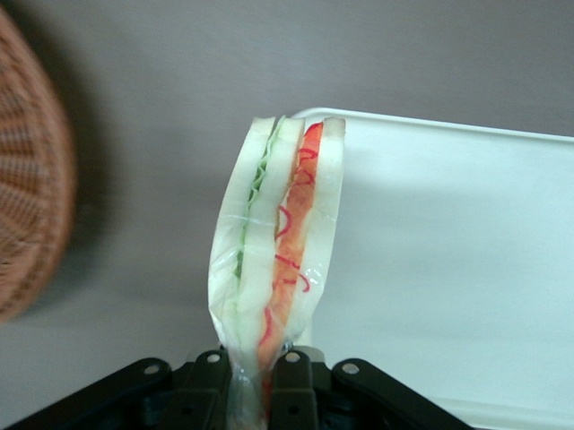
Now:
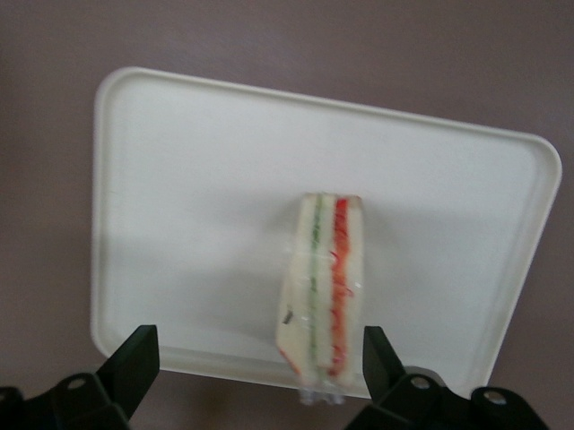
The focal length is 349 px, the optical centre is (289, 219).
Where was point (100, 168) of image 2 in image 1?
hidden
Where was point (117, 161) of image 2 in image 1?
hidden
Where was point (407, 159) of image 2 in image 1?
out of view
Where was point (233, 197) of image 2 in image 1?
[409, 234]
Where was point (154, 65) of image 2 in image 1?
[334, 102]
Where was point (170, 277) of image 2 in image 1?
[336, 316]
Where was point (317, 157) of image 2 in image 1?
[503, 189]
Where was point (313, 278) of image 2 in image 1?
moved
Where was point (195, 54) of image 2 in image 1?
[379, 88]
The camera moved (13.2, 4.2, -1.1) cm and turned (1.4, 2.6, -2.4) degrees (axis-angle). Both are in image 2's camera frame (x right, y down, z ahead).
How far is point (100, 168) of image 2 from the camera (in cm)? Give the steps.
Match in image 1: hidden, so can't triangulate
Depth ≈ 29.3 cm
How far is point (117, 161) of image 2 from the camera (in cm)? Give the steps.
Match in image 1: hidden, so can't triangulate
Depth ≈ 29.1 cm
